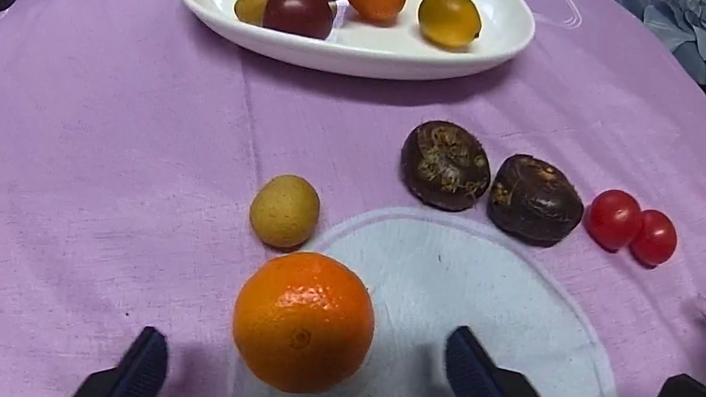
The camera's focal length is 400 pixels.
Query: Point to a white plate.
Result: (376, 63)
Query: For a two-finger grasp, how wide is the orange @ (305, 324)? Roughly is fine.
Result: 4 cm
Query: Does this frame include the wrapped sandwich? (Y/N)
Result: N
Query: Tell me how wide the small yellow-brown fruit @ (285, 211) is. Roughly is fine.
Result: 3 cm
